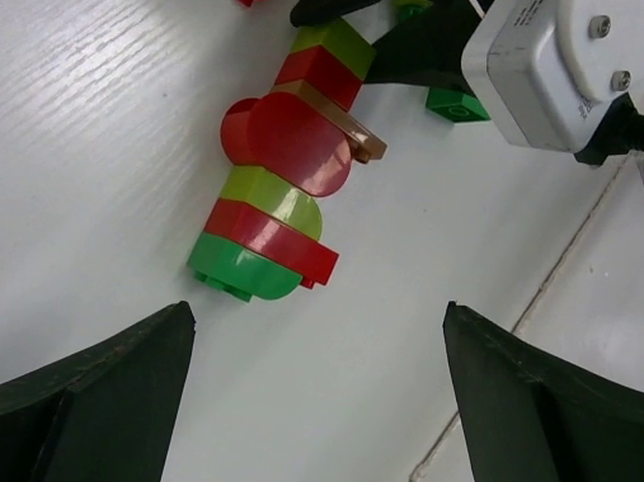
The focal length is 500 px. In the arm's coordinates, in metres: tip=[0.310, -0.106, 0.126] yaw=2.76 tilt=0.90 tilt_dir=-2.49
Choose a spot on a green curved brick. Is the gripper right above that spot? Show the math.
Green curved brick: pixel (220, 261)
Going straight down, the gripper lands at: (204, 270)
Error right in the picture ≈ 0.006 m
Error up in the picture ≈ 0.004 m
Picture right, in the arm's axes = (cos(yaw), sin(yaw)) = (cos(2.76), sin(2.76)) = (-0.928, 0.372)
Picture up, in the arm's axes = (-sin(yaw), cos(yaw)) = (-0.372, -0.928)
Move = error right × picture right + error up × picture up = 0.006 × (-0.928, 0.372) + 0.004 × (-0.372, -0.928) = (-0.007, -0.001) m
New position = tip + move = (0.310, -0.106) + (-0.007, -0.001) = (0.303, -0.107) m
Distance to move = √((-0.007)² + (-0.001)²) = 0.007 m
Lined up (within 0.02 m)? 0.007 < 0.02, so yes
